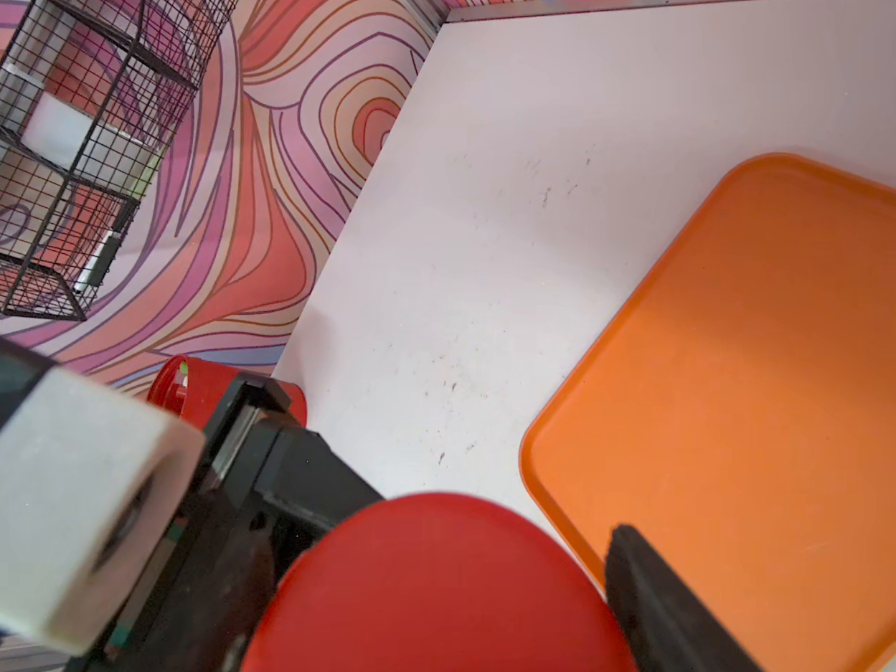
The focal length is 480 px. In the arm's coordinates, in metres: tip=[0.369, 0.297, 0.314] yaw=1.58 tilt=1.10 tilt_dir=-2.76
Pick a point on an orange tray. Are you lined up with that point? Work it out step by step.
Orange tray: pixel (862, 366)
Spot straight below the gripper: (447, 555)
Gap right in the image ≈ 0.104 m
Gap up in the image ≈ 0.102 m
Image right, in the arm's axes = (cos(yaw), sin(yaw)) = (cos(1.58), sin(1.58)) = (-0.009, 1.000)
Image up, in the arm's axes = (-sin(yaw), cos(yaw)) = (-1.000, -0.009)
Move = gap right · image right + gap up · image up = 0.104 · (-0.009, 1.000) + 0.102 · (-1.000, -0.009) = (-0.103, 0.103) m
Goal = tip + move = (0.369, 0.297) + (-0.103, 0.103) = (0.266, 0.400) m
Distance to move = √((-0.103)² + 0.103²) = 0.146 m
Lined up (within 0.02 m)? 0.146 ≥ 0.02, so no
